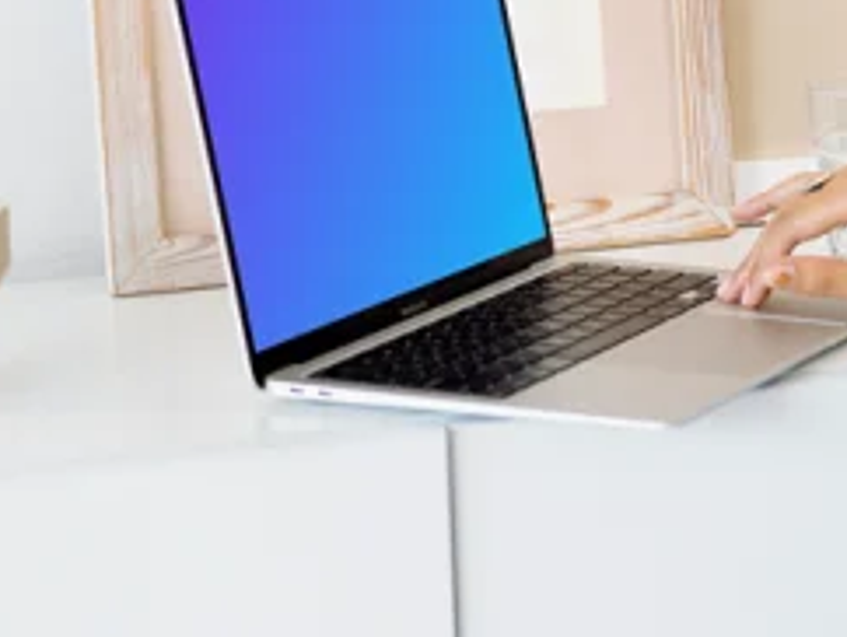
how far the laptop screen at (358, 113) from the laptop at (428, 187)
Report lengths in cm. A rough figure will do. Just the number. 6
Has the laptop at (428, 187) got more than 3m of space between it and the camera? no
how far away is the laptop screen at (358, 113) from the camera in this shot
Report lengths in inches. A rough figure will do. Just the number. 73
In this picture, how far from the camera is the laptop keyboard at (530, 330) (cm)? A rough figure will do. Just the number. 185
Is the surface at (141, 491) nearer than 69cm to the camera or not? no
